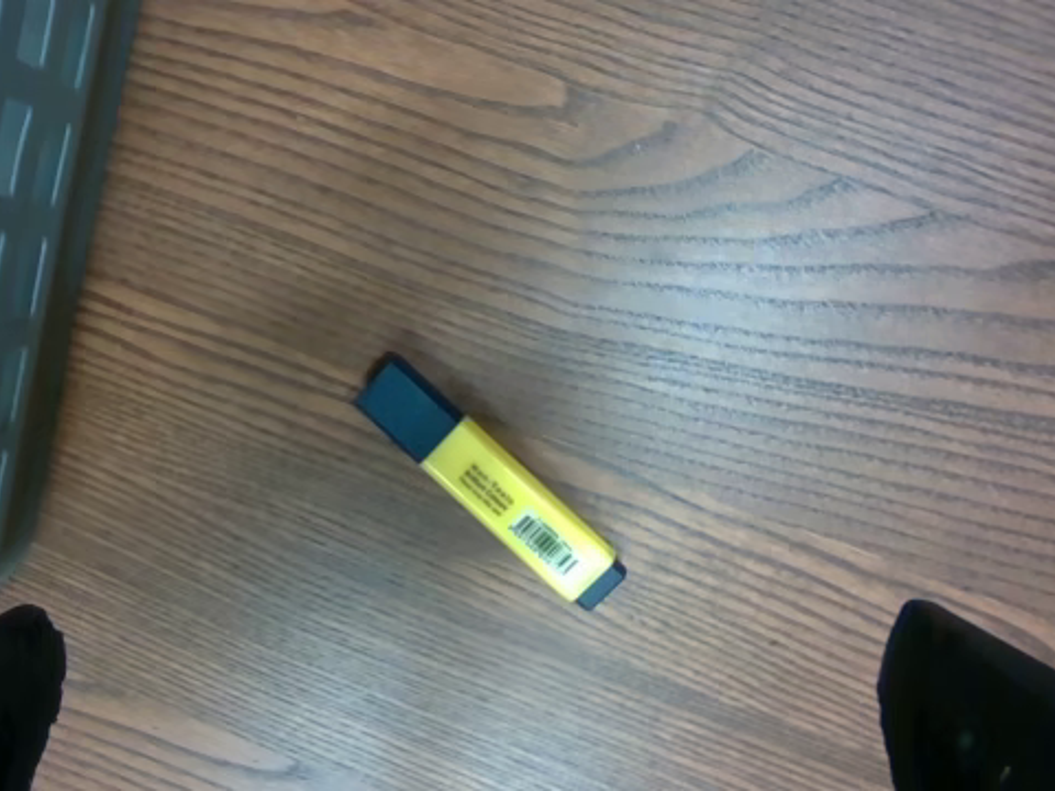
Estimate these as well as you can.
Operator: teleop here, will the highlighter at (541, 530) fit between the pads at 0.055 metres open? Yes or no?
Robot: yes
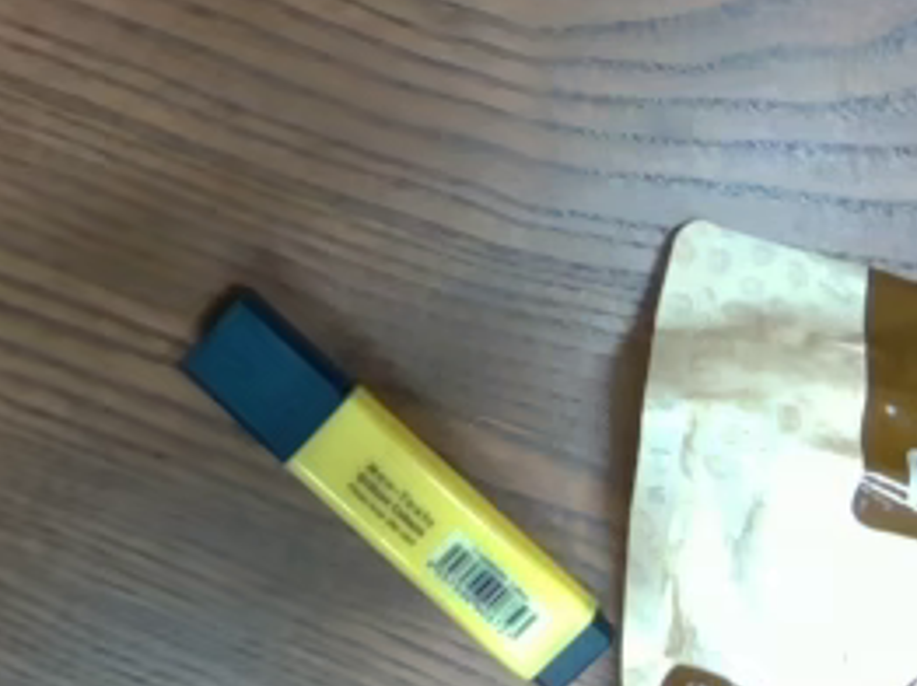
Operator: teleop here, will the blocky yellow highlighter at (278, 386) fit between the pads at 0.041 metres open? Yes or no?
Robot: yes
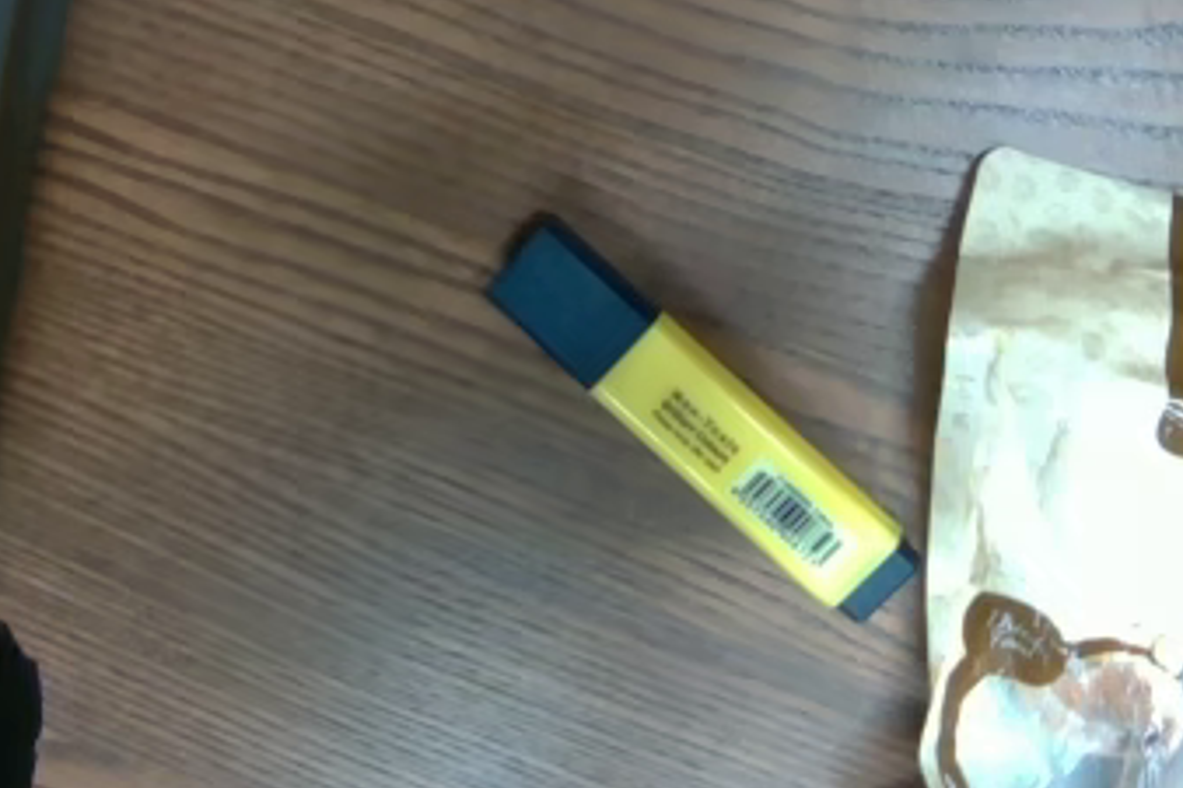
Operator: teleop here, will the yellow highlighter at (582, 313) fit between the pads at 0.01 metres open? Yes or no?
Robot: no
